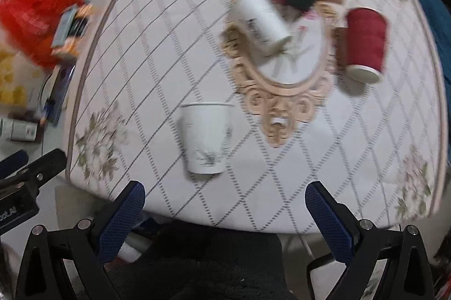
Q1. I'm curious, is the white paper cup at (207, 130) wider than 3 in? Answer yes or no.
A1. No.

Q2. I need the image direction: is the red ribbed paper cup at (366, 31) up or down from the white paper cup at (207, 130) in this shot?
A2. up

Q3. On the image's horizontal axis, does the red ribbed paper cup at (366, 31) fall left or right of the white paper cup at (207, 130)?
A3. right

